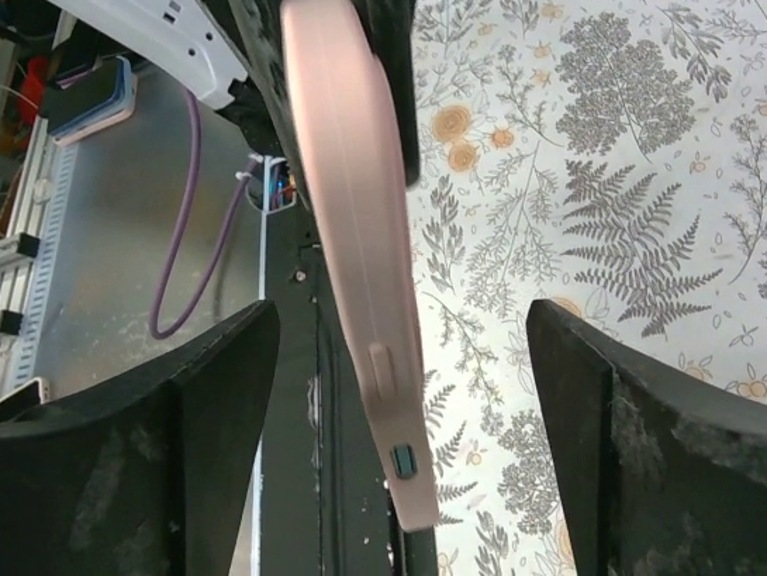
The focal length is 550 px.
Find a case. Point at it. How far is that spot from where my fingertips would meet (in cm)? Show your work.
Where the fingertips would meet: pixel (398, 316), depth ~ 14.9 cm
Case: pixel (352, 224), depth ~ 7.8 cm
Ahead = object depth - fingertip depth = 7.8 - 14.9 = -7.1 cm
Right of the fingertips ~ -0.6 cm
Down from the fingertips ~ -2.2 cm
Straight-line distance = sqrt(ahead**2 + right**2 + down**2) = sqrt((-7.1)**2 + (-0.6)**2 + (-2.2)**2) = 7.5 cm
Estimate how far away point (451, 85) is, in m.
0.540
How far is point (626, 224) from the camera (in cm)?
41.9
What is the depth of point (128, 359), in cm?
59.0
